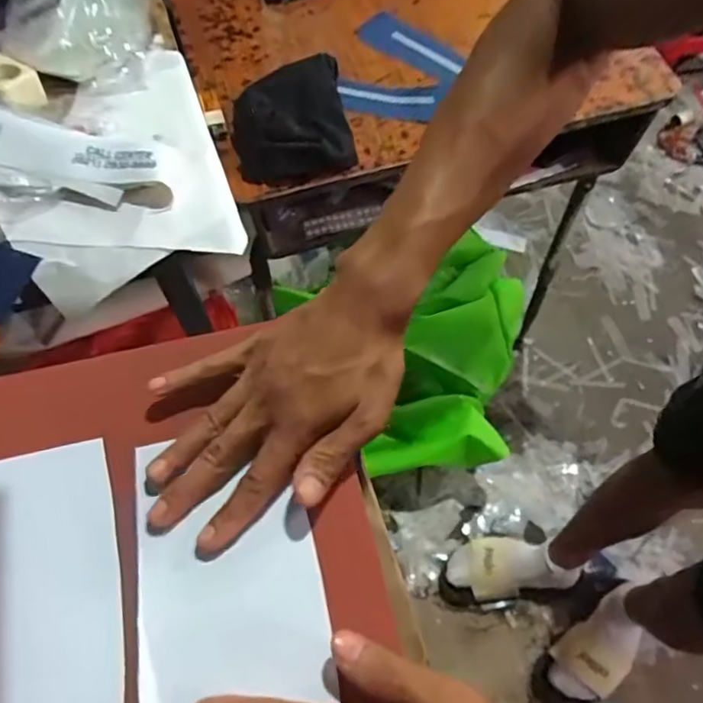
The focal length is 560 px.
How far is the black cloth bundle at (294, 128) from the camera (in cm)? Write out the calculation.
Edges: (279, 67), (304, 183)
Real span ≈ 14.3 cm
Span in the image = √((304 − 279)² + (183 − 67)²) = 119 px
Distance = focal length × real span ÷ span in the image = 560 × 14.3 ÷ 119 = 67.3 cm
